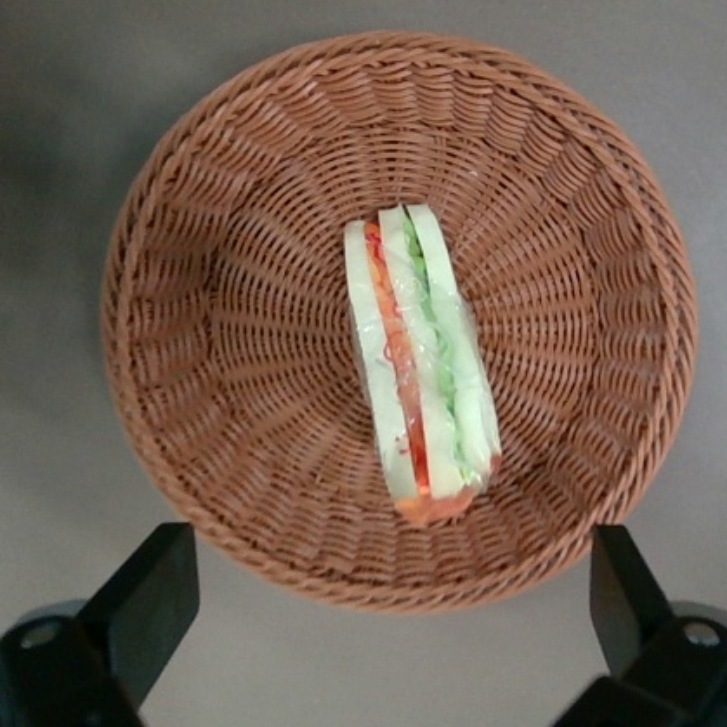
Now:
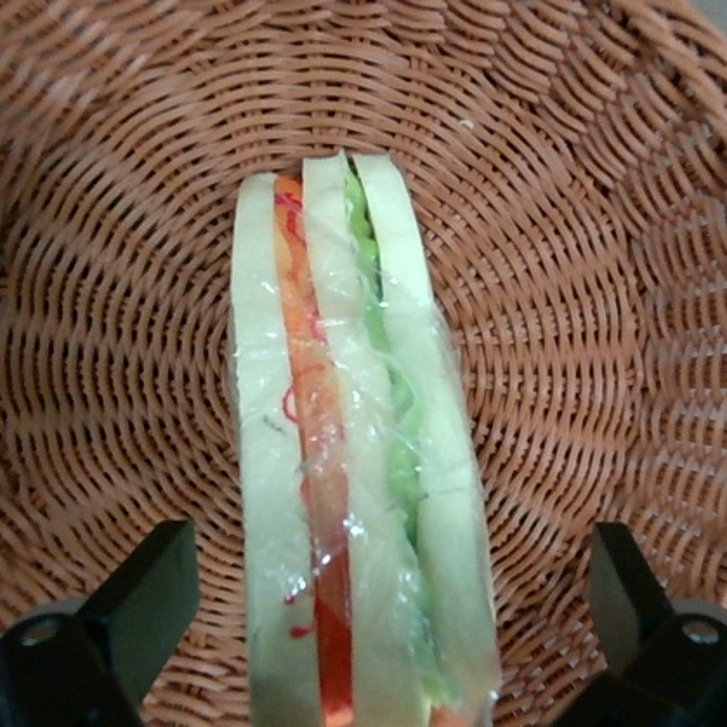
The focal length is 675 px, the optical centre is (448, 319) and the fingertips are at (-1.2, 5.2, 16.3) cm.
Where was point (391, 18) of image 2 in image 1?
[421, 115]
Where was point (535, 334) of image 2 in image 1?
[525, 297]
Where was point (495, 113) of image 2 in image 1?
[490, 164]
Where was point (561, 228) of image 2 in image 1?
[537, 231]
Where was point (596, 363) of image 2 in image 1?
[566, 311]
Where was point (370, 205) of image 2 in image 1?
[419, 237]
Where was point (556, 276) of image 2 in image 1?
[536, 261]
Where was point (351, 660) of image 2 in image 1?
[427, 463]
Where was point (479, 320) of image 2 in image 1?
[490, 292]
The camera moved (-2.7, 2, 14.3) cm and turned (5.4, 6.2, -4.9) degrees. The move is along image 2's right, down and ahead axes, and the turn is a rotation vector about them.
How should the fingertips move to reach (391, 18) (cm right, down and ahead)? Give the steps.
Same point in image 1: (421, 115)
Lens distortion: small
With the camera's turn undone = (421, 115) rotated by (-5.4, -6.2, 4.9) degrees = (363, 177)
Disparity in y = 177 - 18 = 159 px
Pixels from centre = 177 - 319 = -142 px
Depth = (focal length × move down - pixels from centre × move ahead) / disparity = (675 × 2 - (-142) × 14.3) / 159 = (1350 - (-2030.6)) / 159 = 3380.6 / 159 = 21.3 cm
Right of the camera = (x - centre x) × depth / focal length = (391 - 448) × 21.3 / 675 = -1.8 cm
Down from the camera = (y - centre y) × depth / focal length = (18 - 319) × 21.3 / 675 = -9.5 cm
From the fingertips = (right, down, depth) - fingertips = (-1.8, -9.5, 21.3) - (-1.2, 5.2, 16.3) = (-0.6, -14.7, 5.0) cm
If I closed now, would that point be between the fingertips? no
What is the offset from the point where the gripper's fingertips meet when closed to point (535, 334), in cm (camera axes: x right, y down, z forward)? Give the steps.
Same point in image 1: (525, 297)
Lens distortion: small
With the camera's turn undone = (525, 297) rotated by (-5.4, -6.2, 4.9) degrees = (451, 364)
Disparity in x = 451 - 535 = -84 px
Pixels from centre = 451 - 448 = 3 px
Depth = (focal length × move right - pixels from centre × move ahead) / disparity = (675 × (-2.7) - 3 × 14.3) / (-84) = (-1822.5 - 42.9) / (-84) = -1865.4 / (-84) = 22.2 cm
Right of the camera = (x - centre x) × depth / focal length = (535 - 448) × 22.2 / 675 = 2.9 cm
Down from the camera = (y - centre y) × depth / focal length = (334 - 319) × 22.2 / 675 = 0.5 cm
From the fingertips = (right, down, depth) - fingertips = (2.9, 0.5, 22.2) - (-1.2, 5.2, 16.3) = (4.1, -4.7, 5.9) cm
If I closed now, would that point be between the fingertips? no
